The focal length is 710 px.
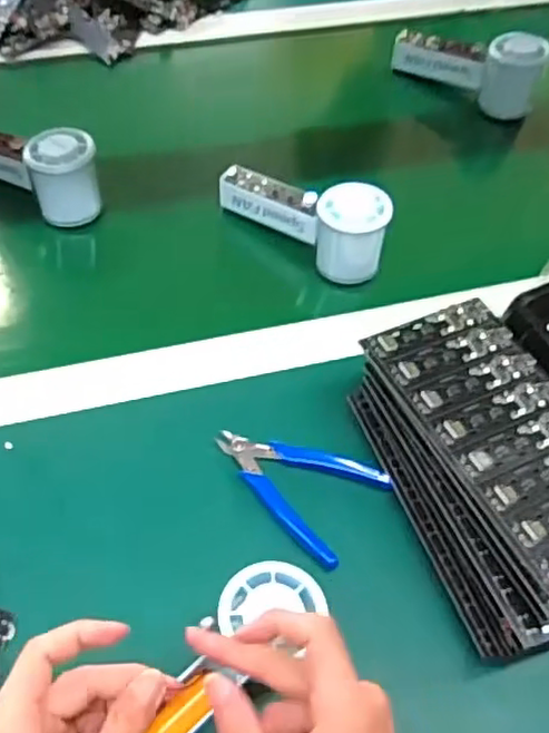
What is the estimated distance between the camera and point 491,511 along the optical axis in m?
0.415

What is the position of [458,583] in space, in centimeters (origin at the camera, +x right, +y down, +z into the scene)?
(11.2, 13.5, 43.2)

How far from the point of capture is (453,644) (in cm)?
42.5

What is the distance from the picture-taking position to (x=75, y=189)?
61.0cm

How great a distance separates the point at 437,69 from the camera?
813 mm

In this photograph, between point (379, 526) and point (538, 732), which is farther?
point (379, 526)

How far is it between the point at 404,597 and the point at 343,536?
0.056m

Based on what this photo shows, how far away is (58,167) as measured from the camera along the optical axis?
1.914ft

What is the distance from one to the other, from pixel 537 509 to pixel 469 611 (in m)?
0.072

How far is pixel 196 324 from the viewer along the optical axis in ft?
2.321

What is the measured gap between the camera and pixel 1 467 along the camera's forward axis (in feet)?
1.518

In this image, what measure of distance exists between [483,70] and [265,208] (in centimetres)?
31.9

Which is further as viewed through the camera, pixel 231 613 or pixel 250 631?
pixel 231 613

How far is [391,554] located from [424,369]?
12.3 centimetres

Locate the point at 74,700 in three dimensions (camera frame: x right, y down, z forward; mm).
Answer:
(-98, 163, 320)

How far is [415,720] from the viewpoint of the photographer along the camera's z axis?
1.335 feet

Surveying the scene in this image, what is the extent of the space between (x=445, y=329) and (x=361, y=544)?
15.7cm

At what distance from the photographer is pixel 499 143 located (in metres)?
0.823

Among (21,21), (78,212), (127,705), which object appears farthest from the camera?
(21,21)

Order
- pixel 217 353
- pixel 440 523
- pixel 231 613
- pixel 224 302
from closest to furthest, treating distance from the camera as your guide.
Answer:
pixel 231 613, pixel 440 523, pixel 217 353, pixel 224 302

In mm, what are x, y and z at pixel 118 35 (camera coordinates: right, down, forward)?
(-171, -349, 803)

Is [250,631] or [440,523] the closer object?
[250,631]

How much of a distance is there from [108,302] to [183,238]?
0.330 feet
